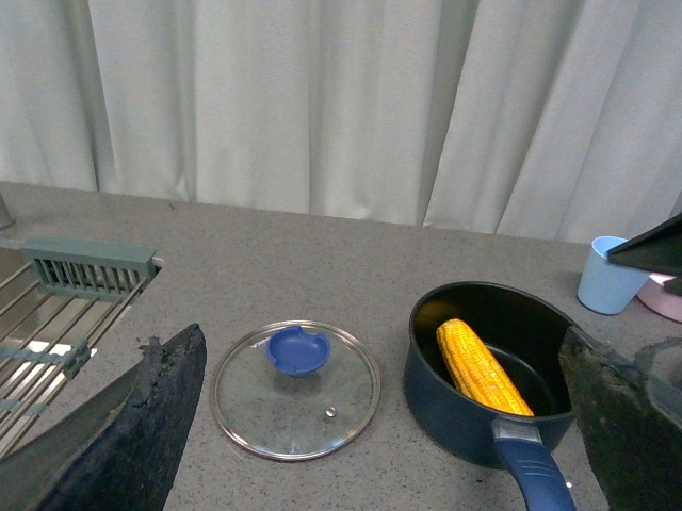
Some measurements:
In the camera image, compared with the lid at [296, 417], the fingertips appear higher.
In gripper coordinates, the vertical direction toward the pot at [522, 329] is down.
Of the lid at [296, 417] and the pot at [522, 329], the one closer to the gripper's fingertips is the lid.
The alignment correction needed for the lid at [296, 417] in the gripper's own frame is 5.1 cm left and 25.8 cm down.
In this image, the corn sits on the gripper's right.
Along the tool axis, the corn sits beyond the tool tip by 20.2 cm.
